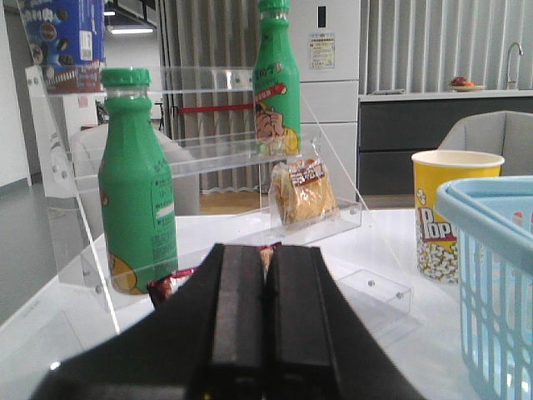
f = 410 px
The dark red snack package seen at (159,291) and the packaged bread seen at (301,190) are 23 cm apart.
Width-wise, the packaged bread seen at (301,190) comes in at 8 cm.
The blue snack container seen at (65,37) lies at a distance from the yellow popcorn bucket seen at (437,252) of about 55 cm.
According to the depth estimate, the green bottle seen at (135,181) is 36 cm from the camera.
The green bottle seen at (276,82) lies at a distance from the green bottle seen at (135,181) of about 25 cm.
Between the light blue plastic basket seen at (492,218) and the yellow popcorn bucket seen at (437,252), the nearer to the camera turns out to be the light blue plastic basket.
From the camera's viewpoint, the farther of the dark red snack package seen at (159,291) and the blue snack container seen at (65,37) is the blue snack container.
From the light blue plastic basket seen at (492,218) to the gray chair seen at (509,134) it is 145 cm.
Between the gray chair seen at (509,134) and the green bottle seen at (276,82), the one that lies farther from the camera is the gray chair.
